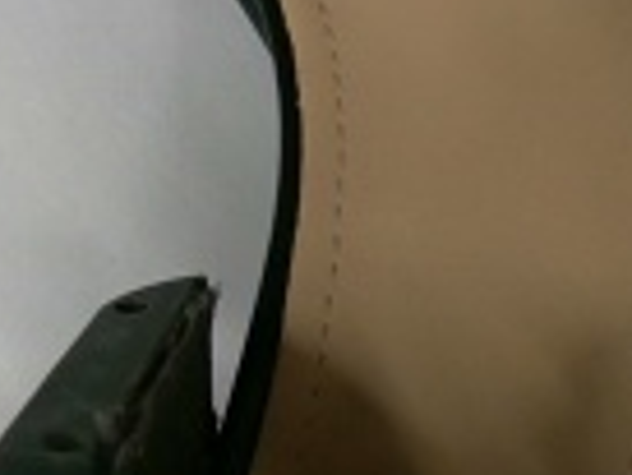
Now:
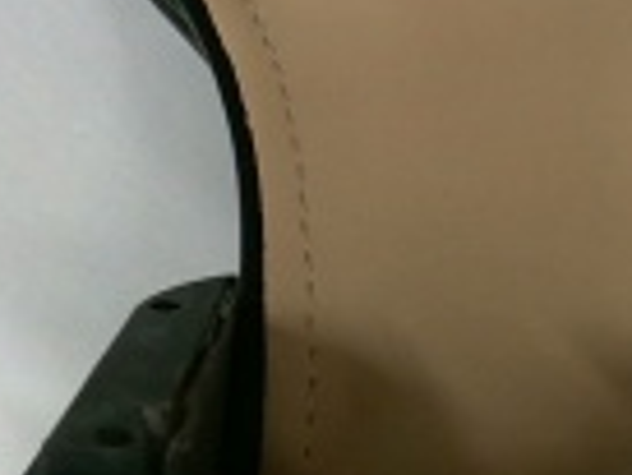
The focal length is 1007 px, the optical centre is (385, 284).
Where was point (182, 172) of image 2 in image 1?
[214, 173]
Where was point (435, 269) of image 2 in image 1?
[482, 288]
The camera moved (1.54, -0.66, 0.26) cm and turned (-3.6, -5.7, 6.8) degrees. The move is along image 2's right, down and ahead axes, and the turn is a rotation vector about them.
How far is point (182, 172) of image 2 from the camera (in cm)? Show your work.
In image 1: (214, 173)
Lens distortion: small
With the camera's turn undone = (214, 173) rotated by (3.6, 5.7, -6.8) degrees = (299, 125)
Disparity in x = 299 − 182 = 117 px
Pixels from centre = 299 − 385 = -86 px
Depth = (focal length × move right − pixels from centre × move ahead) / disparity = (1007 × 1.54 − (-86) × 0.26) / 117 = (1550.78 − (-22.36)) / 117 = 1573.14 / 117 = 13.4 cm
